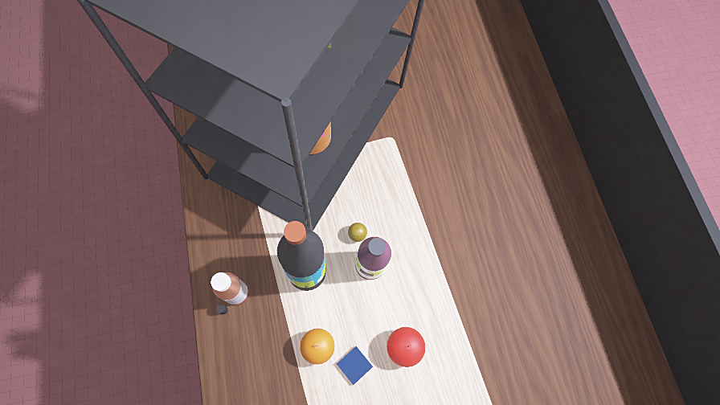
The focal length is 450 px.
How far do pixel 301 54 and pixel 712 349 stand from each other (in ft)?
2.759

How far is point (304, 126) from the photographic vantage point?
0.636 meters

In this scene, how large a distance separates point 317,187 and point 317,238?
3.91 inches

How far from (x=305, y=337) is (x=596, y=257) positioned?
2.047ft

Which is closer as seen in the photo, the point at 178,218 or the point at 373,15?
the point at 373,15

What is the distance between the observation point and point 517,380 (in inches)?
34.04

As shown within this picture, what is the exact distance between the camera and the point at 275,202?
94.9cm

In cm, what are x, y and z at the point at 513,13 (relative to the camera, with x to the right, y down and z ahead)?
(39.1, -48.3, 115.7)

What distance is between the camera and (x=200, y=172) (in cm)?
92.8

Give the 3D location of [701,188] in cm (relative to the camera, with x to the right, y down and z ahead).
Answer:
(146.6, -6.0, 194.4)

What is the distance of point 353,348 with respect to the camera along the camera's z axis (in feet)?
2.817

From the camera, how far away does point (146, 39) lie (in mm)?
2041

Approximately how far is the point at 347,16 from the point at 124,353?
156.2cm

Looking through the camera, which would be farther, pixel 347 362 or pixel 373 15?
pixel 347 362

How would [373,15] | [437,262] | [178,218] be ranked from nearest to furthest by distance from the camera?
[373,15]
[437,262]
[178,218]

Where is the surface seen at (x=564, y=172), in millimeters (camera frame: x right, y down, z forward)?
(458, -68, 1016)

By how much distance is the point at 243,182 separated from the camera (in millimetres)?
960

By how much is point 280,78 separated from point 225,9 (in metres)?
0.107

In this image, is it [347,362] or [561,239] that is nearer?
[347,362]

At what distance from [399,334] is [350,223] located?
249 mm

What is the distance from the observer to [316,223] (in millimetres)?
938

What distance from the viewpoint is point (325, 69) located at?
26.33 inches

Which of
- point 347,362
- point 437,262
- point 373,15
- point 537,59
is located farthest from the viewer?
point 537,59
